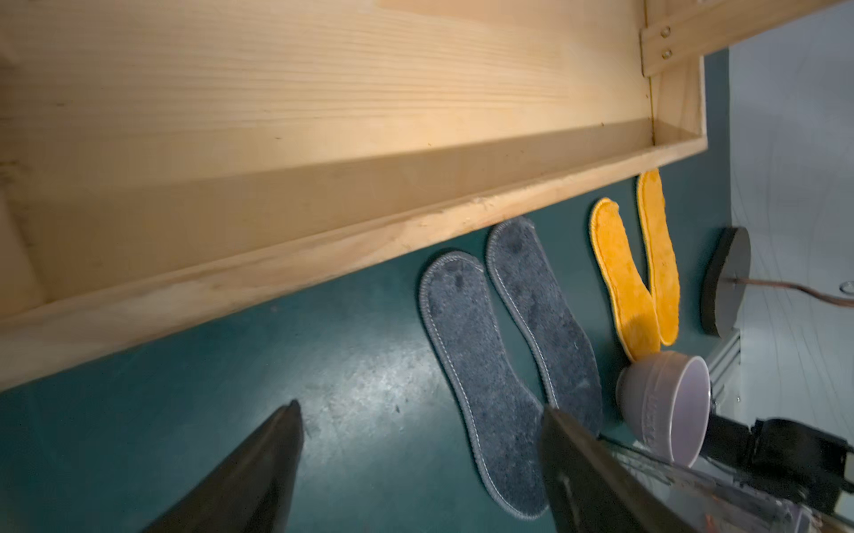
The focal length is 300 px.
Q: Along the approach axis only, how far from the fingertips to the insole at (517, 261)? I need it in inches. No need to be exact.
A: about 6 in
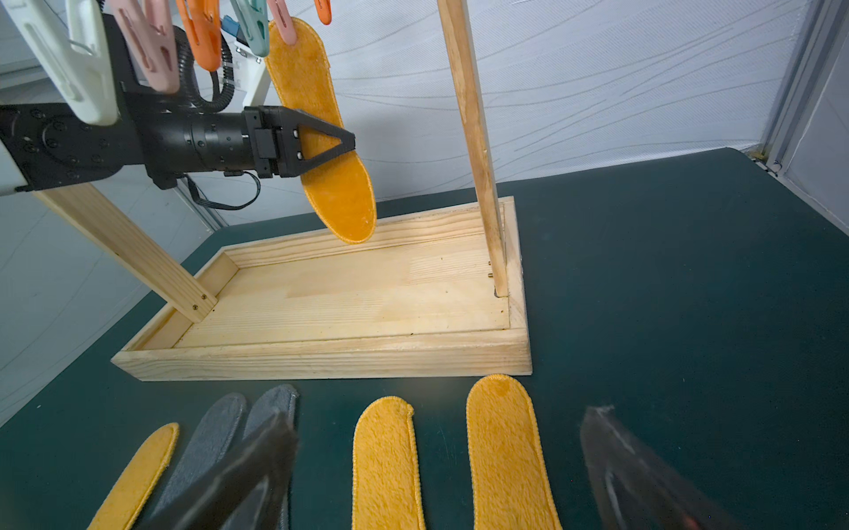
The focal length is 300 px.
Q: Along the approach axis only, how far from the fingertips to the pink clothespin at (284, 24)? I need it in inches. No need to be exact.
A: about 10 in
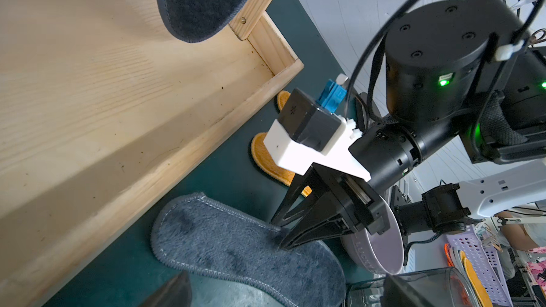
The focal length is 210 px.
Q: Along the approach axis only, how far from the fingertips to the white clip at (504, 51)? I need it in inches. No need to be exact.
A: about 3 in
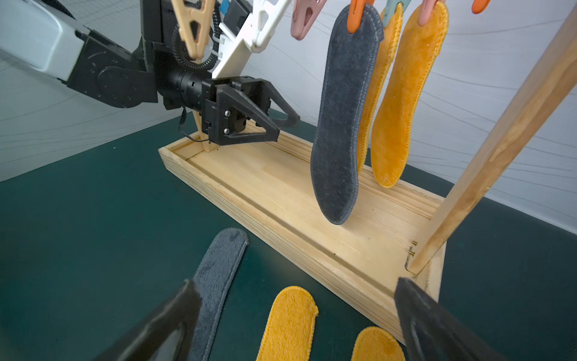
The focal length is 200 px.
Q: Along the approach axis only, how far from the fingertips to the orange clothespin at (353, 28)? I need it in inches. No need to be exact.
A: about 5 in
